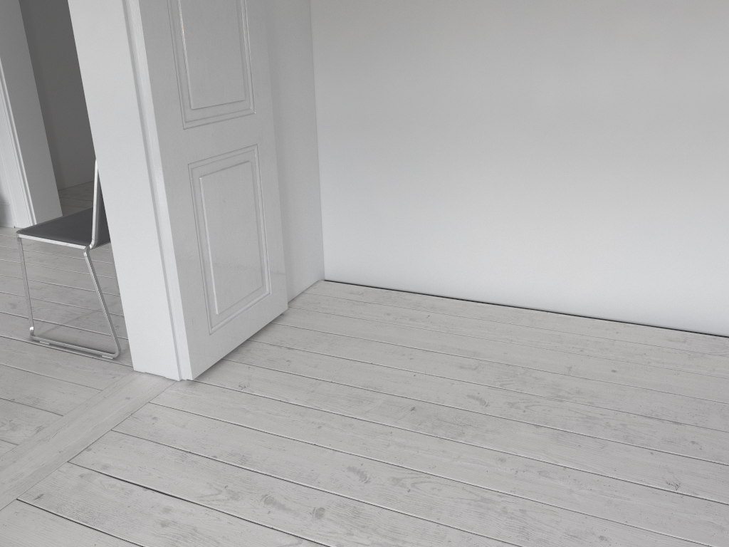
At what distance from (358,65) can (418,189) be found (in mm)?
606

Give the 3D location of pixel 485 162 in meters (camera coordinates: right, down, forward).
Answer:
(0.52, -0.47, 2.71)

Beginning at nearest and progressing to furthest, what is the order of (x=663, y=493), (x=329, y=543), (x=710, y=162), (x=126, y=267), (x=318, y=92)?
(x=329, y=543), (x=663, y=493), (x=126, y=267), (x=710, y=162), (x=318, y=92)

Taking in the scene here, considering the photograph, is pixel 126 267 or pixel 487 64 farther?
pixel 487 64

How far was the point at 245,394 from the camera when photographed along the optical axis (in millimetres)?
2191

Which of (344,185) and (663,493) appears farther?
(344,185)

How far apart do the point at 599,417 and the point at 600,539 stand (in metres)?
0.54

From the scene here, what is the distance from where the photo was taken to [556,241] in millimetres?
2697

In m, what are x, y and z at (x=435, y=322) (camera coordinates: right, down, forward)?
(0.30, 0.22, 2.69)

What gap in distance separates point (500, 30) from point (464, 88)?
0.26 m

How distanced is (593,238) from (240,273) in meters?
1.45

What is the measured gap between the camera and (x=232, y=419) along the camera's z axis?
80.6 inches

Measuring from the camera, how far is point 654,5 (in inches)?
89.3

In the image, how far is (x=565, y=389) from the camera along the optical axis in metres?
2.16

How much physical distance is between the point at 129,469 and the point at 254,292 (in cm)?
91

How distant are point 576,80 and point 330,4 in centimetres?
110

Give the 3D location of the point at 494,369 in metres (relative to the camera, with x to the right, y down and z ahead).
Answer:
(0.47, 0.36, 2.30)

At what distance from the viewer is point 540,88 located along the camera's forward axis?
2519 millimetres

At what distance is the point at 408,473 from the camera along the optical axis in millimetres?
1774

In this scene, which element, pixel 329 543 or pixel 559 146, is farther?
pixel 559 146

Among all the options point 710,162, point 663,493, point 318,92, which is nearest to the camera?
point 663,493

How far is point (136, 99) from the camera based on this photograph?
1938mm

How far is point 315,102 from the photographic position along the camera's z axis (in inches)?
116
